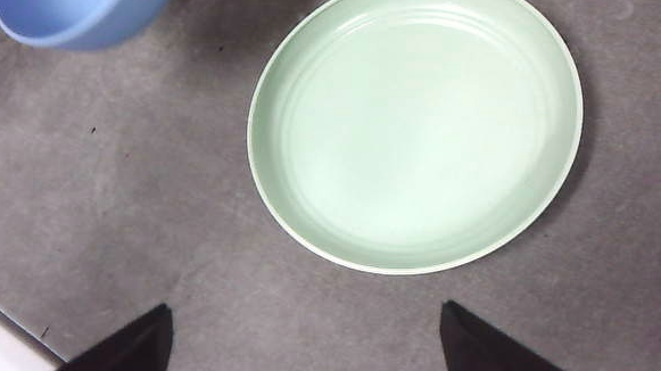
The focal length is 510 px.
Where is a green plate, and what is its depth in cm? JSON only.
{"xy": [416, 112], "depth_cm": 33.6}
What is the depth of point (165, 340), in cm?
11.7
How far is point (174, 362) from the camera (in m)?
0.33
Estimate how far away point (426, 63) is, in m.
0.34
